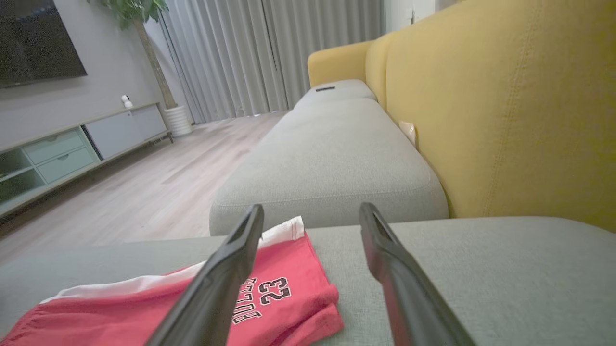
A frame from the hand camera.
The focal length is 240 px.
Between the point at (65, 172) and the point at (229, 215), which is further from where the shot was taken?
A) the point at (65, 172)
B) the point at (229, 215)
A) the point at (65, 172)

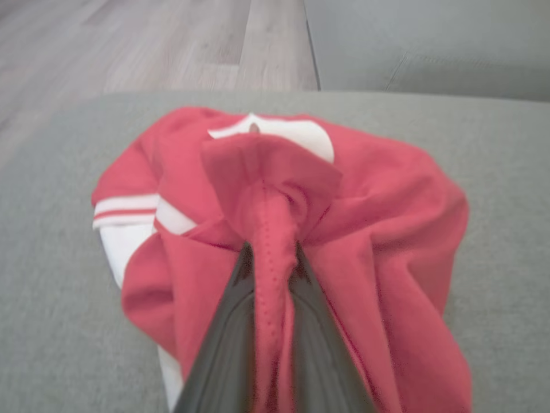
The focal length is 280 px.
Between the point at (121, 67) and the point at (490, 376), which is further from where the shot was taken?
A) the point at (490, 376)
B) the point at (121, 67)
B) the point at (121, 67)

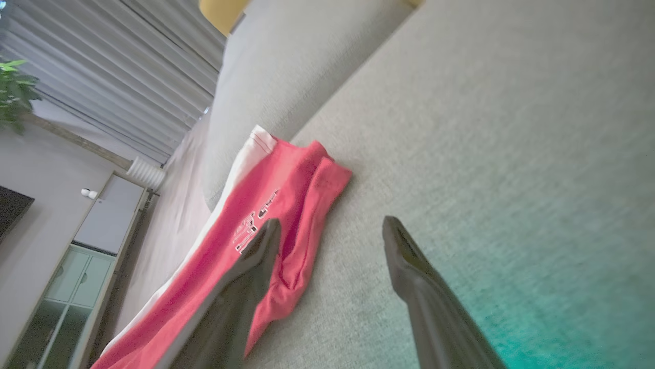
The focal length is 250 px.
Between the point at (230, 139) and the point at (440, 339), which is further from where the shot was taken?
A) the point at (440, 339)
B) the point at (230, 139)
B) the point at (230, 139)

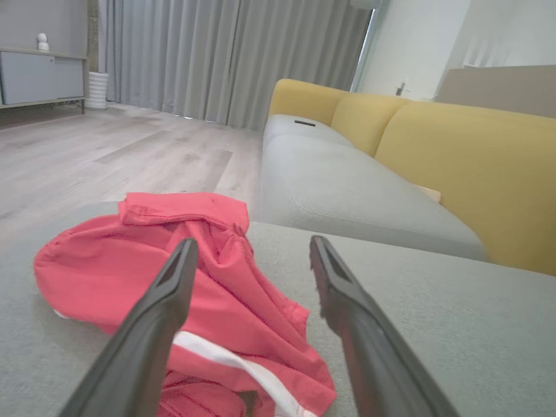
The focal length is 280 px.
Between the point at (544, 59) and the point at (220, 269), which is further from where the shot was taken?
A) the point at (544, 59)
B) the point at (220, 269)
A) the point at (544, 59)

